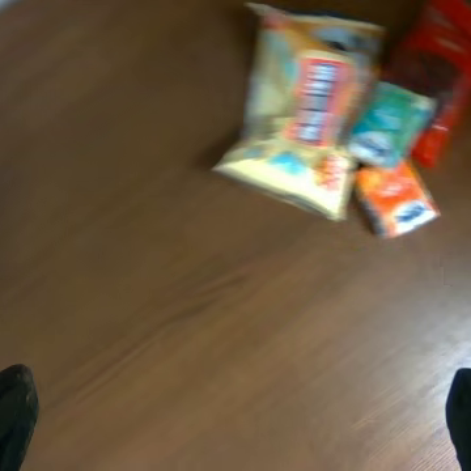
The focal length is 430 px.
- For the next grasp on the orange-white pack at [393, 195], shift left or shift right?
- Right
- For the next grasp on the teal pack at [393, 119], shift left or shift right?
- Right
- How far forward is the orange-white pack at [393, 195], measured from the fingertips along where the gripper points?
- About 0.343m
- Let me know the depth of the teal pack at [393, 119].
- About 0.424m
